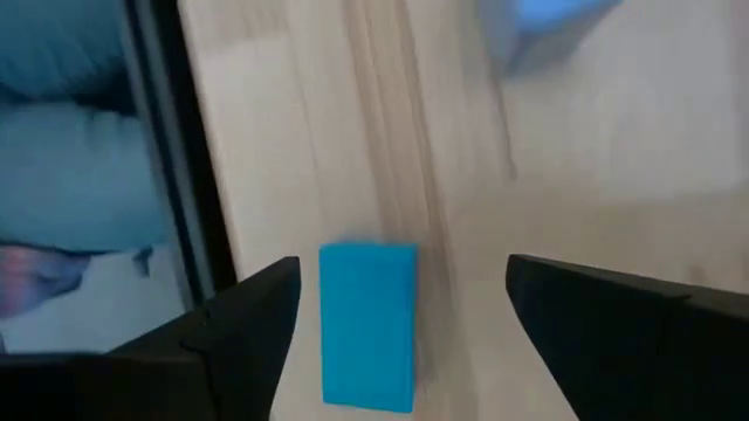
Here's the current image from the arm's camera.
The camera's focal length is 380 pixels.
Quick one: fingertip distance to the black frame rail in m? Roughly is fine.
The black frame rail is located 0.11 m from the end effector's fingertips.
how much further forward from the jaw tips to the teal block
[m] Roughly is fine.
In the gripper's forward direction, the gap from the tips to the teal block measures 0.02 m.
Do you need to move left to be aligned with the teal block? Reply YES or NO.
YES
